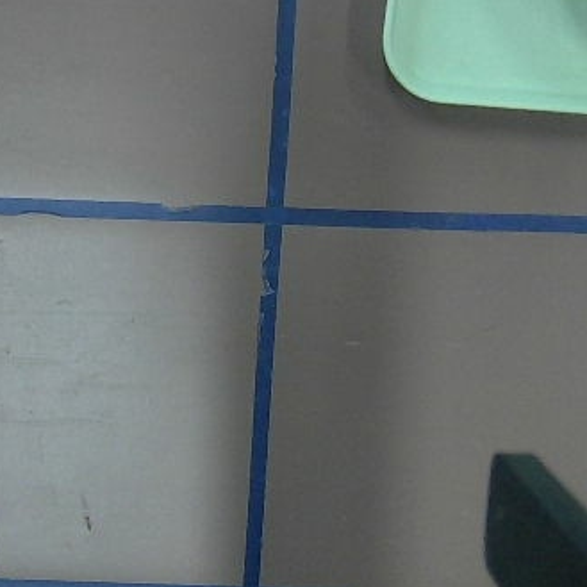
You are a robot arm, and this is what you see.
For the fingers to point straight at the tray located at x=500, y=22, how much horizontal and vertical travel is needed?

right 15.7 cm, up 11.3 cm

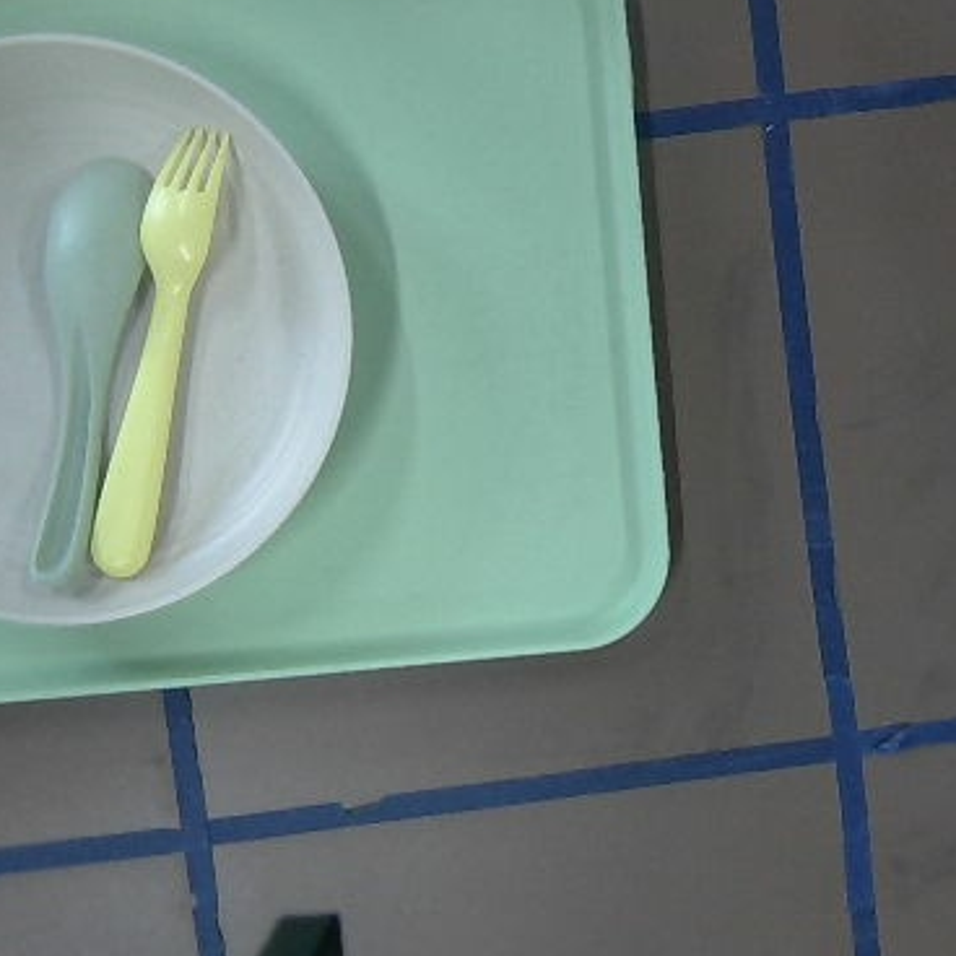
For the fingers to point straight at the tray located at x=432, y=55, how much horizontal and vertical travel is needed?

left 8.0 cm, up 18.9 cm

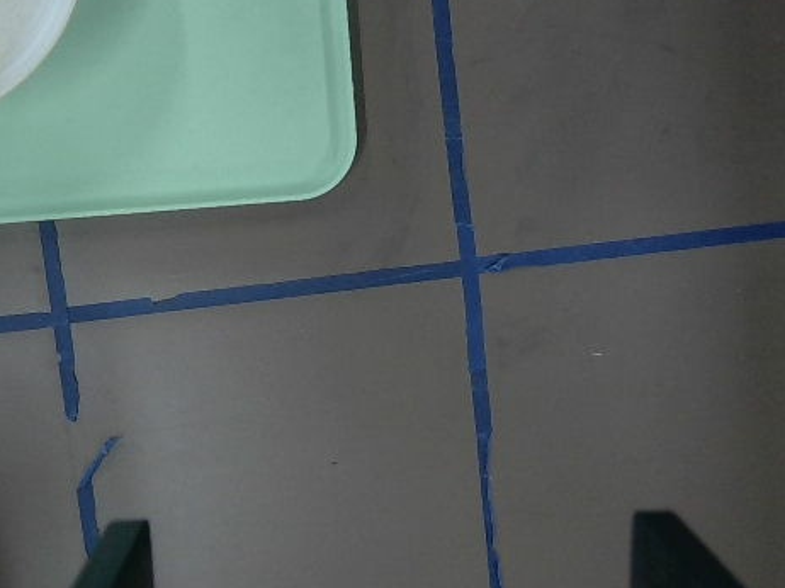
For the fingers to point straight at the tray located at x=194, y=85, how much horizontal and vertical travel is needed?

left 9.2 cm, up 12.2 cm

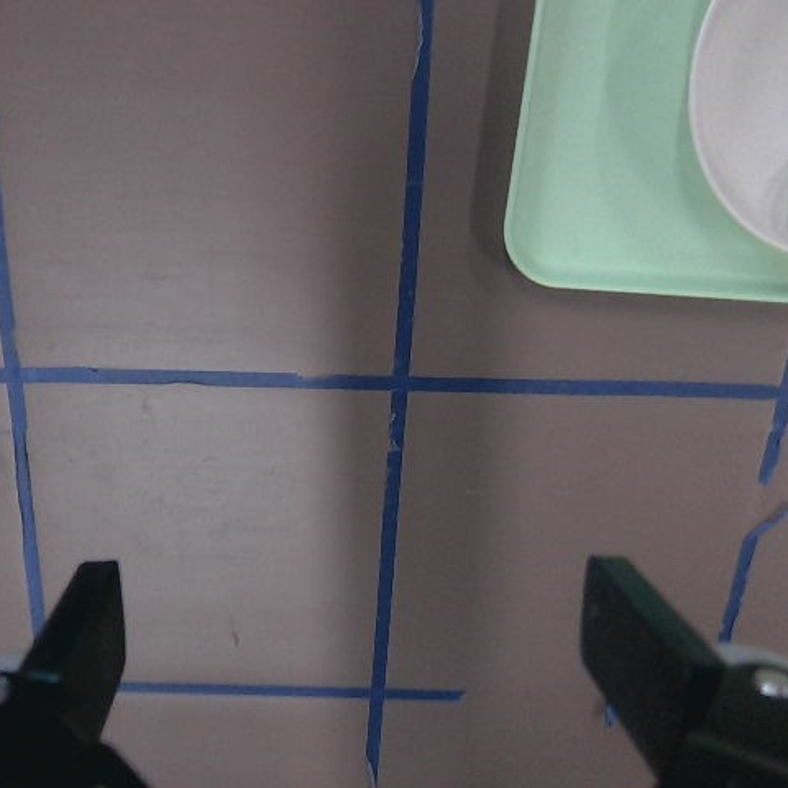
For the fingers to point straight at the plate located at x=747, y=91, how much horizontal and vertical travel is needed?

right 22.9 cm, up 14.6 cm

